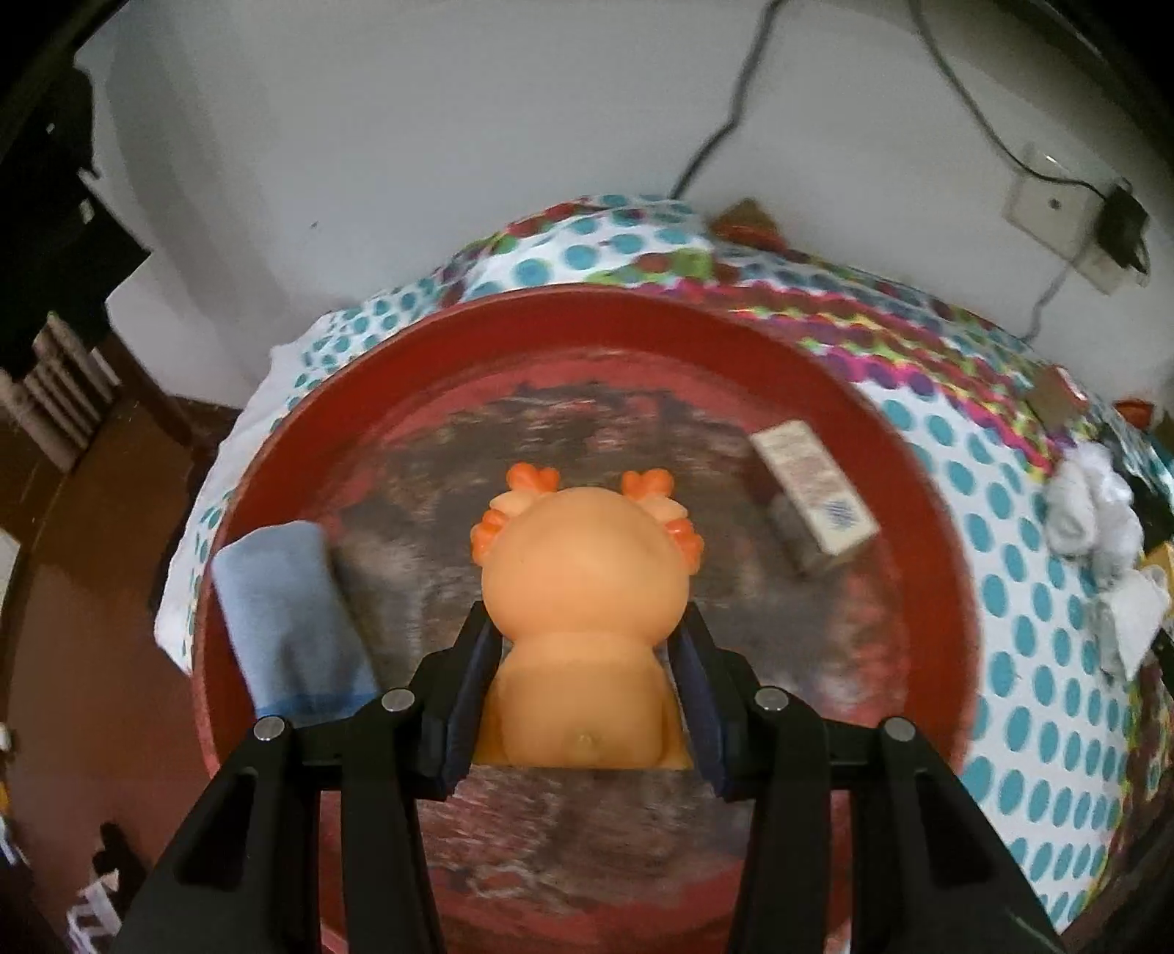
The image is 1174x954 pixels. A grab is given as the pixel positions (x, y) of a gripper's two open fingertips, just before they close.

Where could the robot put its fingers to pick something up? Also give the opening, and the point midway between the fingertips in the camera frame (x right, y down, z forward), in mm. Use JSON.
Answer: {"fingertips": [[727, 449], [830, 596]], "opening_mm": 83, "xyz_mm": [85, 9, 186]}

